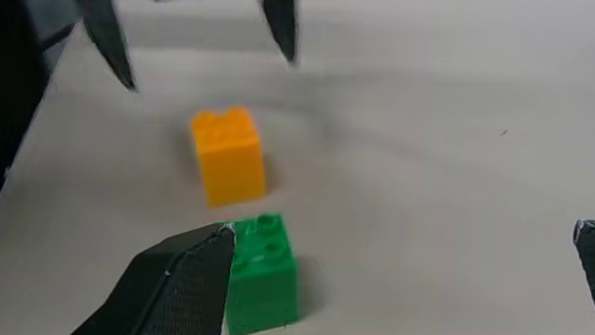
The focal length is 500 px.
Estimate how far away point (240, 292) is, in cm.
18.1
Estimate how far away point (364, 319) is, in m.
0.204
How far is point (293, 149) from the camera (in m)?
0.287
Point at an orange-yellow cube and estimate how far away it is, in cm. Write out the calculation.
Location: (227, 139)
Edges: (221, 114), (239, 201)
Size in the image = sqrt((239 - 221)**2 + (201 - 114)**2) = 89 px
Real size ~ 4.4 cm
Depth = focal length * real size / size in the image = 500 * 4.4 / 89 = 24.7 cm
